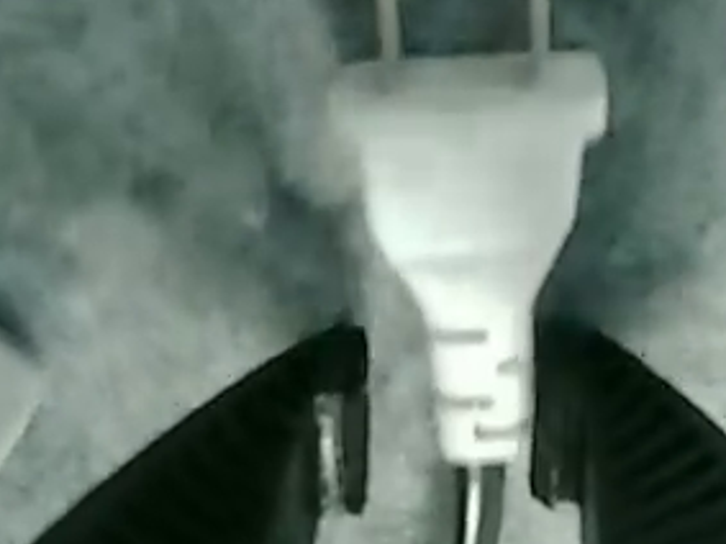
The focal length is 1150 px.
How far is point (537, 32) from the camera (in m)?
0.10
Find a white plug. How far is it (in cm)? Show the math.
Location: (468, 144)
Edge pixels: (367, 216), (582, 148)
Span in the image = sqrt((582 - 367)**2 + (216 - 148)**2) = 225 px
True span ~ 1.9 cm
Distance from the camera = focal length * true span / span in the image = 1150 * 1.9 / 225 = 9.7 cm
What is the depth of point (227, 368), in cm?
12.0
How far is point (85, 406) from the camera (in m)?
0.12
